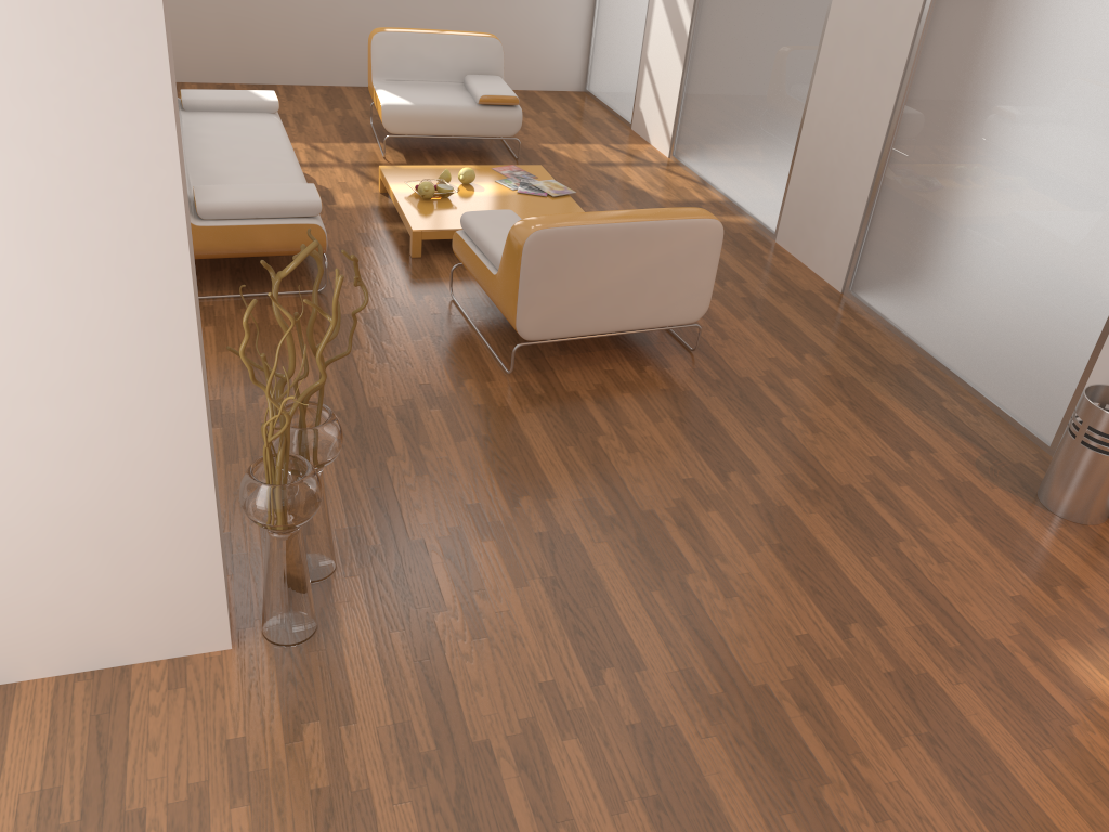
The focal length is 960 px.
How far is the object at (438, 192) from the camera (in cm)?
526.1
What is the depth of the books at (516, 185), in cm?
559.4
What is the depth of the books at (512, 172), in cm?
573.4
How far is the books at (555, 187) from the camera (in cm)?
555.0
